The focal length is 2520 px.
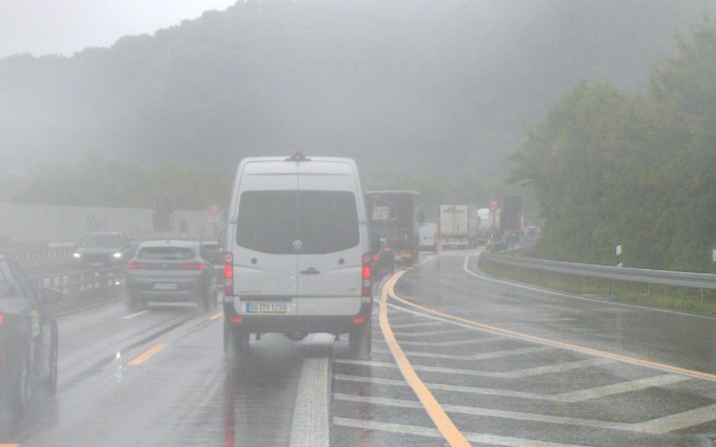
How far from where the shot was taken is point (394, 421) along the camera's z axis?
32.0m

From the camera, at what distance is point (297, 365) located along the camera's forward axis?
32370 mm

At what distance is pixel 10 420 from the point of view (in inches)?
816

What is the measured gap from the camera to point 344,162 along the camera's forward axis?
106 ft

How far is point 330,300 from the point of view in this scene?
1274 inches

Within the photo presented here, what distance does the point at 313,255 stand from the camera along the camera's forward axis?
1268 inches

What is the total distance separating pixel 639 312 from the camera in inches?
2571

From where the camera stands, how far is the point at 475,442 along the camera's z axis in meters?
19.3
